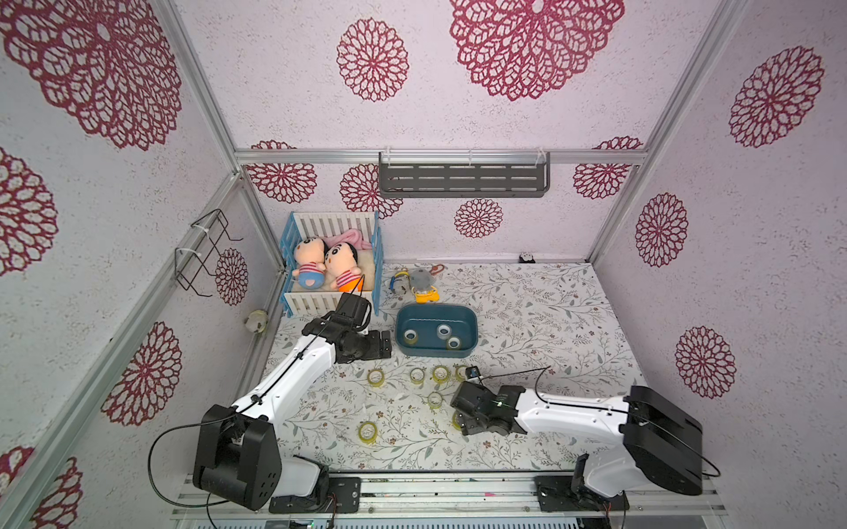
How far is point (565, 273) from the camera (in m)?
1.216
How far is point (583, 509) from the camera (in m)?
0.724
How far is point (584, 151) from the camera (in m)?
0.960
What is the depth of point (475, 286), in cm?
117.6
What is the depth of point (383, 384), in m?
0.935
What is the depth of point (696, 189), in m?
0.811
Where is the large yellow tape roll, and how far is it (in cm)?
(376, 378), 94.7 cm
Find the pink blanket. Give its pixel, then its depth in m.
(354, 236), 1.126 m
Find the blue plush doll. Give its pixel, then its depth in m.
(310, 253), 1.074 m
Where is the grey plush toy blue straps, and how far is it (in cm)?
(400, 282), 111.2 cm
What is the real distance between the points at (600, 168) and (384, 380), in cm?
91.7
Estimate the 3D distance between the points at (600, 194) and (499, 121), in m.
0.446
